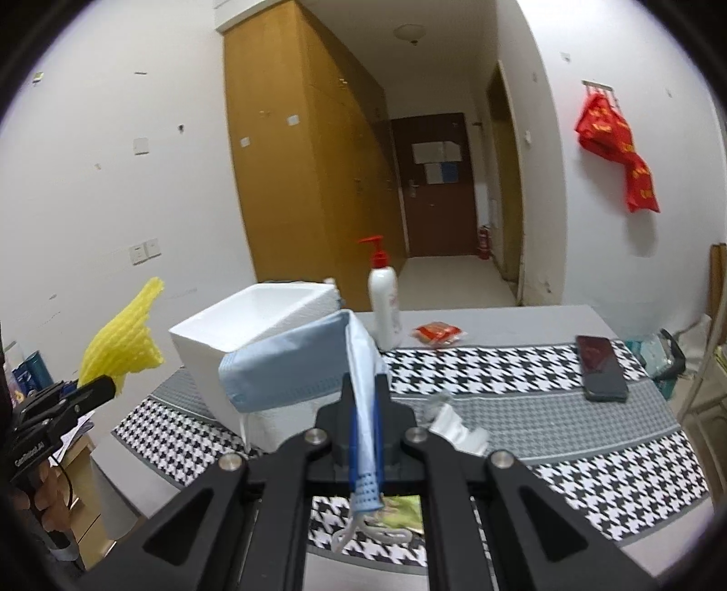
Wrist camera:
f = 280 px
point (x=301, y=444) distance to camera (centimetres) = 7.5
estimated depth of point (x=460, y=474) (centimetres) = 6.2
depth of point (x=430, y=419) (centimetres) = 32.6
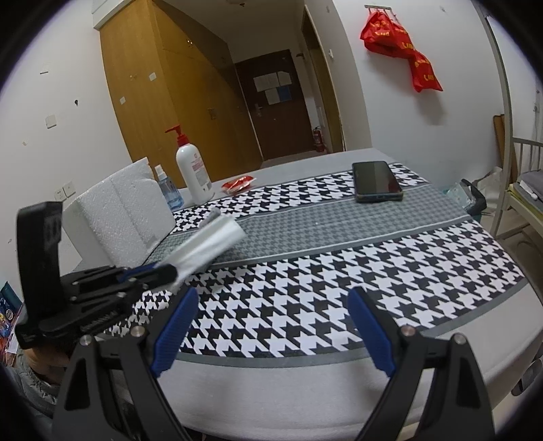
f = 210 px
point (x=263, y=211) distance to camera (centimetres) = 35.2
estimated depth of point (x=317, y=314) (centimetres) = 16.3
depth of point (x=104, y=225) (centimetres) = 24.4
